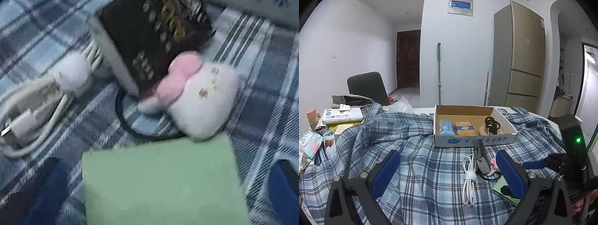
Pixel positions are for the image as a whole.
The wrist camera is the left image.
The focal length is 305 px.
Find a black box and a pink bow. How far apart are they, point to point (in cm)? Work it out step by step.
Black box: at (154, 32), depth ≈ 15.3 cm
Pink bow: at (173, 86), depth ≈ 14.1 cm
Offset across the image ≈ 2.8 cm
Depth offset = 15.3 - 14.1 = 1.2 cm
Distance = sqrt(offset across the image^2 + depth offset^2) = sqrt(2.8^2 + 1.2^2) = 3.0 cm
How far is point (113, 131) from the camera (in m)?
0.159
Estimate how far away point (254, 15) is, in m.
0.200
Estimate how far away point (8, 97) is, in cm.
16.3
